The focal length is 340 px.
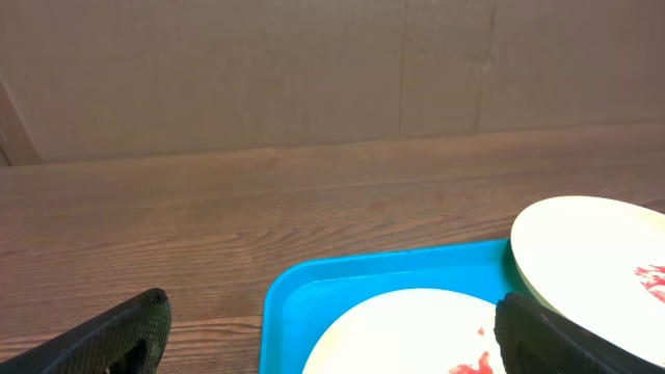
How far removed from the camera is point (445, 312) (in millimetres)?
277

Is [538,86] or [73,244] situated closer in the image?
[73,244]

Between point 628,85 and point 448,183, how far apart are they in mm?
437

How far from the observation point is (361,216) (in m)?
0.418

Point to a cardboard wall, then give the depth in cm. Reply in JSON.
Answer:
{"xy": [311, 72], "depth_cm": 56.1}

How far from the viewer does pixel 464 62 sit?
571 mm

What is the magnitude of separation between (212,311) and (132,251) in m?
0.146

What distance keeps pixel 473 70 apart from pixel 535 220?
13.37 inches

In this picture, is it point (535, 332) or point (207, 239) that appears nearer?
point (535, 332)

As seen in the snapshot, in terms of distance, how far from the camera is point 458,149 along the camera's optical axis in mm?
570

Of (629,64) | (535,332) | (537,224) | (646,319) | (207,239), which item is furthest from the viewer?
(629,64)

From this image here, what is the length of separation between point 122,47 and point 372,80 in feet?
1.325

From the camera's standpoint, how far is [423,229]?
0.392 m

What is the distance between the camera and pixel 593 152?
0.538m

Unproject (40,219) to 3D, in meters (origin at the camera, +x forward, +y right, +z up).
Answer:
(0.446, -0.393, -0.042)

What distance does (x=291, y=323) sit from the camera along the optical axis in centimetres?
28.7

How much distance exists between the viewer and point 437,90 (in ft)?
1.937

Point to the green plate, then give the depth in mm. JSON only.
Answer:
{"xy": [592, 249], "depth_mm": 332}

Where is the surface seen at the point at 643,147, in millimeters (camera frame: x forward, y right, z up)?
(544, 504, 67)
